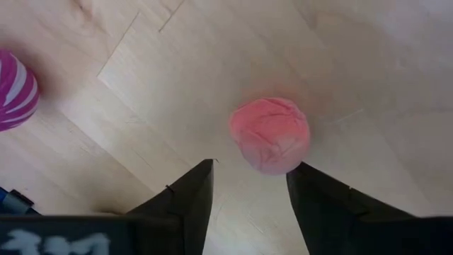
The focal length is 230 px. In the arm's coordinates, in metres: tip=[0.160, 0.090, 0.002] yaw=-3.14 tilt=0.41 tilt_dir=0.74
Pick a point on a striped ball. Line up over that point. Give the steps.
Striped ball: at (15, 88)
Spot straight below the gripper: (254, 153)
Gap right in the image ≈ -0.115 m
Gap up in the image ≈ 0.029 m
Image right, in the arm's axes = (cos(yaw), sin(yaw)) = (cos(-3.14), sin(-3.14)) = (-1.000, -0.002)
Image up, in the arm's axes = (-sin(yaw), cos(yaw)) = (0.002, -1.000)
Move = gap right * image right + gap up * image up = -0.115 * (-1.000, -0.002) + 0.029 * (0.002, -1.000) = (0.115, -0.029) m
Goal = tip + move = (0.160, 0.090) + (0.115, -0.029) = (0.275, 0.061) m
Length of the move = sqrt(0.115^2 + (-0.029)^2) = 0.119 m
Lined up before the move (within 0.02 m)? 0.119 >= 0.02, so no
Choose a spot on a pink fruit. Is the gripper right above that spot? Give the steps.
Pink fruit: at (269, 134)
Spot straight below the gripper: (254, 153)
Gap right in the image ≈ 0.008 m
Gap up in the image ≈ 0.028 m
Image right, in the arm's axes = (cos(yaw), sin(yaw)) = (cos(-3.14), sin(-3.14)) = (-1.000, -0.002)
Image up, in the arm's axes = (-sin(yaw), cos(yaw)) = (0.002, -1.000)
Move = gap right * image right + gap up * image up = 0.008 * (-1.000, -0.002) + 0.028 * (0.002, -1.000) = (-0.008, -0.028) m
Goal = tip + move = (0.160, 0.090) + (-0.008, -0.028) = (0.152, 0.062) m
Length of the move = sqrt((-0.008)^2 + (-0.028)^2) = 0.029 m
Lined up (within 0.02 m)? 0.029 >= 0.02, so no
